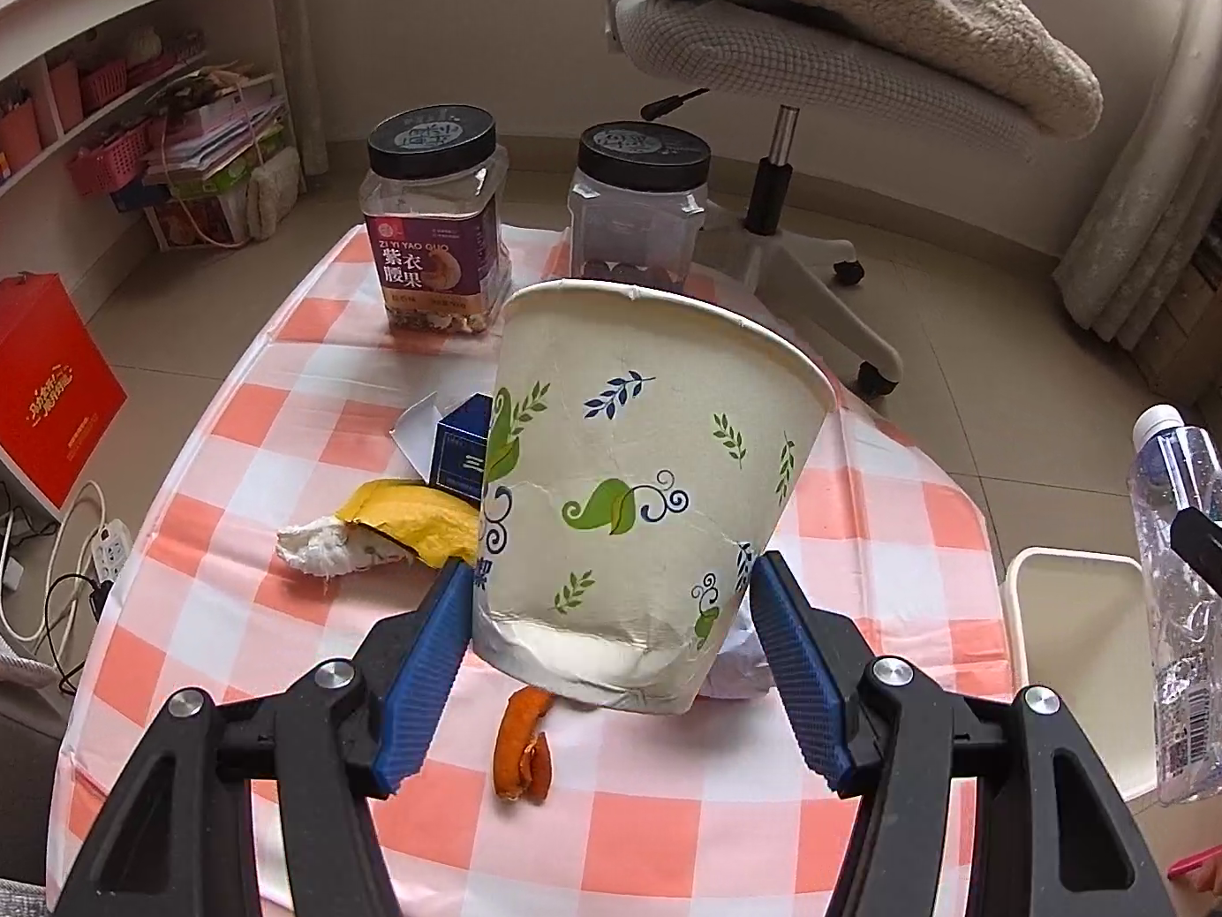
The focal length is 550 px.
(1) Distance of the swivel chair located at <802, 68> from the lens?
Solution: 34.5cm
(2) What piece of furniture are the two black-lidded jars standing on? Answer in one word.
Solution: Table
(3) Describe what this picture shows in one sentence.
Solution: A gripper with blue pads holds a leaf-patterned paper cup over a checked tablecloth with fruit peels, a small blue box and two clear jars with black lids on it.
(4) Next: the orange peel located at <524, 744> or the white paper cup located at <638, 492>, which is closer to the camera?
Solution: the white paper cup
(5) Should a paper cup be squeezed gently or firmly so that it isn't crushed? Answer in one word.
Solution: Gently
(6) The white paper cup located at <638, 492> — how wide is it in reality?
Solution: 6.3cm
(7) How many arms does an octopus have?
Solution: An octopus has eight arms.
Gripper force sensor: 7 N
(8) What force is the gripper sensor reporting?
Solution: The gripper sensor is reporting a force of 7 N.
